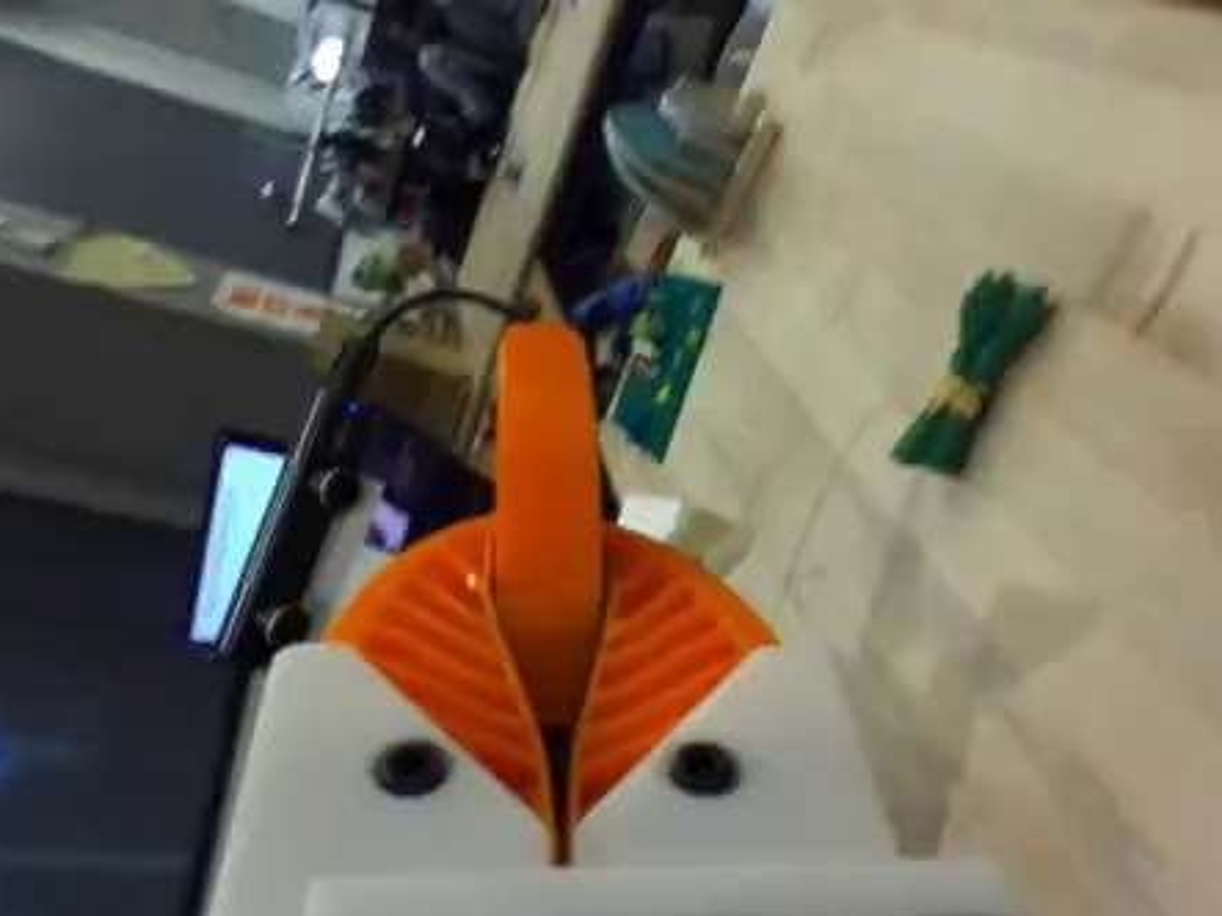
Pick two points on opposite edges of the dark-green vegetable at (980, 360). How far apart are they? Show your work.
Real size ≈ 9.3 cm
Opposite edges: (927, 467), (1020, 282)
Size in the image = √((1020 − 927)² + (467 − 282)²) = 207 px
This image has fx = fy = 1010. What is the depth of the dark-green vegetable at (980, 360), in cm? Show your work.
Depth = focal length × real size ÷ size in the image = 1010 × 9.3 ÷ 207 = 45.4 cm
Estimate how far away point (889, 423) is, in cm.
55.2
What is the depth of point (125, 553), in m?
3.381
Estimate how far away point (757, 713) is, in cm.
14.7
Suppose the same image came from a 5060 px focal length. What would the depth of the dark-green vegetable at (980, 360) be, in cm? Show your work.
Depth = focal length × real size ÷ size in the image = 5060 × 9.3 ÷ 207 = 227.3 cm
